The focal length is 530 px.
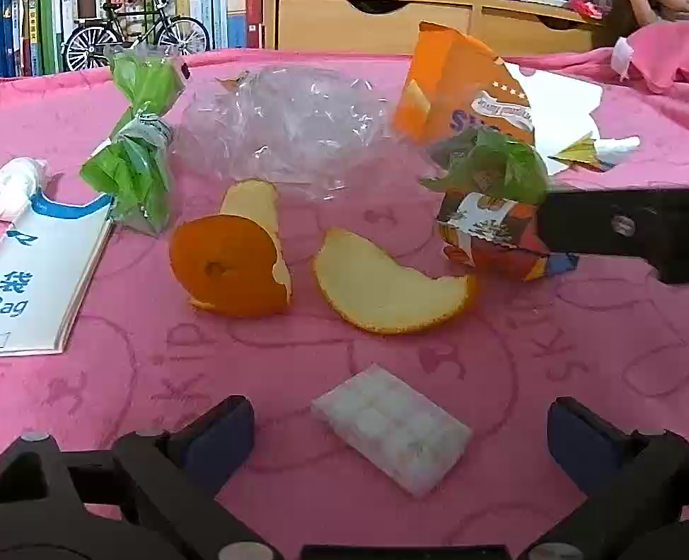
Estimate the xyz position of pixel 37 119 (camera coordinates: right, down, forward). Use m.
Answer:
(-0.285, -0.144, 0.409)

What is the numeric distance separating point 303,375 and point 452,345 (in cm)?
5.7

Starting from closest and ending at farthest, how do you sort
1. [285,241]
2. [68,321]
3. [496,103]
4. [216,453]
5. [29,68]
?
[216,453] → [68,321] → [285,241] → [496,103] → [29,68]

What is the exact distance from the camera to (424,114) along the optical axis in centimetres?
33.5

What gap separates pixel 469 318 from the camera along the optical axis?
0.207 meters

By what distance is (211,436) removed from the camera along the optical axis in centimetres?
11.8

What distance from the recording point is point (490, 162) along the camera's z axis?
20.7cm

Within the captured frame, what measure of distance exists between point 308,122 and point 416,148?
0.338ft

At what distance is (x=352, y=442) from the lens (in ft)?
0.495

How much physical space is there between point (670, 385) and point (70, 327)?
23.9cm

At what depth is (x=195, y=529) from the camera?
0.067m

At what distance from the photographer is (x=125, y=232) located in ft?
0.831

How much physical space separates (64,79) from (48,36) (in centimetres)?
9.6

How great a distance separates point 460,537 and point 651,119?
1.587ft

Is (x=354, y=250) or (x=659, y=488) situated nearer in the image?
(x=659, y=488)

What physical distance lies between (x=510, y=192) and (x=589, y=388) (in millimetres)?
82

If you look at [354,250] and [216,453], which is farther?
[354,250]

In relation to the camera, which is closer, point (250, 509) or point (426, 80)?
point (250, 509)

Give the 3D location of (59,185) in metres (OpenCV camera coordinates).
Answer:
(-0.181, -0.058, 0.295)

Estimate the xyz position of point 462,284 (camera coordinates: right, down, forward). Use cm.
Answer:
(4.4, 0.2, 19.3)

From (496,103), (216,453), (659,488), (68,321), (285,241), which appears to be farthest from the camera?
(496,103)

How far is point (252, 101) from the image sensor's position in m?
0.274

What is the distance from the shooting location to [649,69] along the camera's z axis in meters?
0.486
